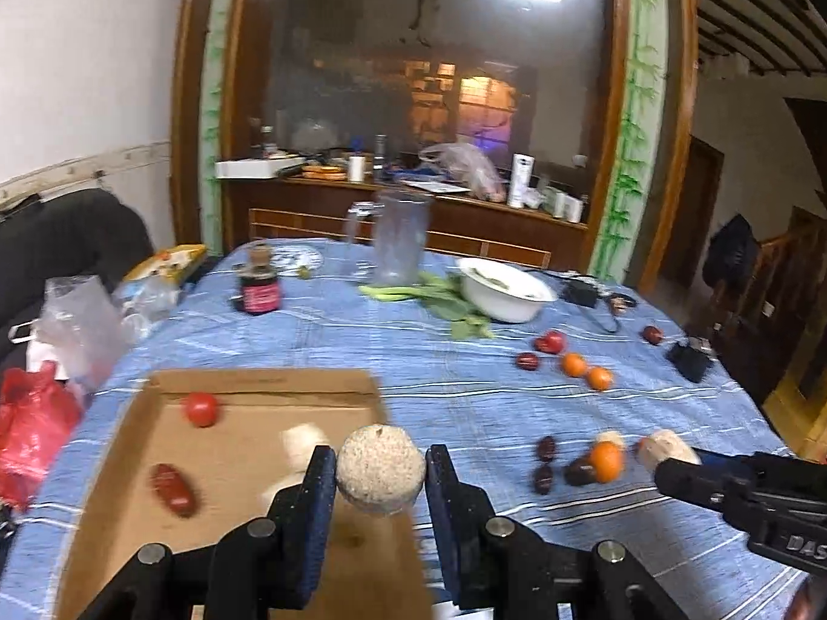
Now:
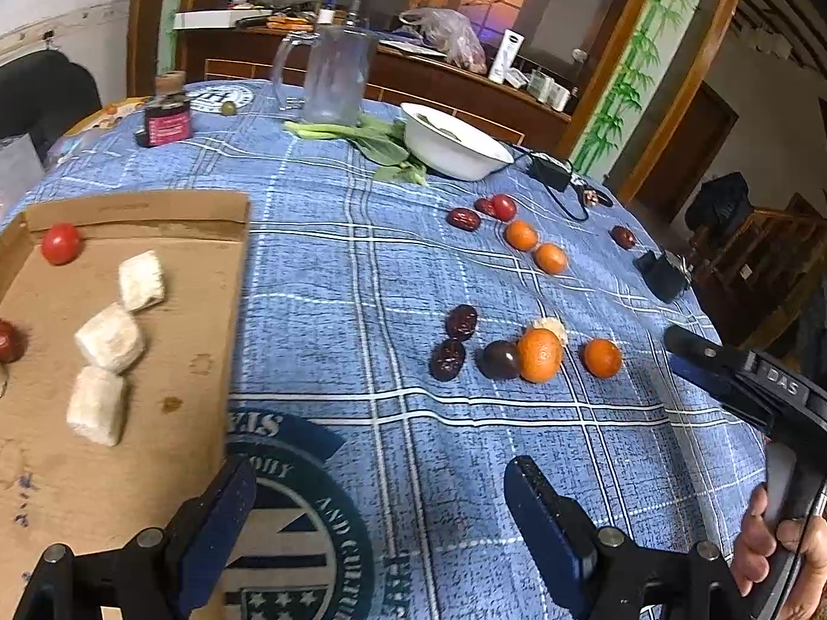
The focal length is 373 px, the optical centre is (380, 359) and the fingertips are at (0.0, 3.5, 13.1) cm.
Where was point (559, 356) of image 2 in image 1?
[620, 458]
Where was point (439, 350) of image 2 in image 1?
[536, 474]
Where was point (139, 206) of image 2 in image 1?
[274, 381]
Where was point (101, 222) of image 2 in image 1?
[237, 391]
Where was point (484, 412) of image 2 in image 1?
[576, 511]
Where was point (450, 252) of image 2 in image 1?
[525, 394]
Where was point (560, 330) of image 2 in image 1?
[618, 438]
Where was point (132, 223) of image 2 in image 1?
[267, 394]
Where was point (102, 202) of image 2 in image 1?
[237, 375]
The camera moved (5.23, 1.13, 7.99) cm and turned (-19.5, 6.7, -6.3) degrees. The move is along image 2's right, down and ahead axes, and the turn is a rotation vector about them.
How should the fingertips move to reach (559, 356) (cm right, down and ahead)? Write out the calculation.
In image 1: (620, 458)
Lens distortion: too large to triangulate
Depth: about 23.0 cm
Right of the camera: about 12.0 cm
Down from the camera: about -0.2 cm
Offset = (right, down, depth) - fingertips = (12.0, -0.2, 23.0) - (0.0, 3.5, 13.1) = (12.0, -3.7, 9.9) cm
Between the fingers? no
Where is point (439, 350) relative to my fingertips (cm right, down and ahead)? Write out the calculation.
In image 1: (536, 474)
Lens distortion: too large to triangulate
Depth: about 22.2 cm
Right of the camera = (x - centre x) * depth / focal length = (439 - 380) * 22.2 / 373 = 3.5 cm
Down from the camera = (y - centre y) * depth / focal length = (350 - 359) * 22.2 / 373 = -0.5 cm
Offset = (right, down, depth) - fingertips = (3.5, -0.5, 22.2) - (0.0, 3.5, 13.1) = (3.5, -4.0, 9.1) cm
Between the fingers? no
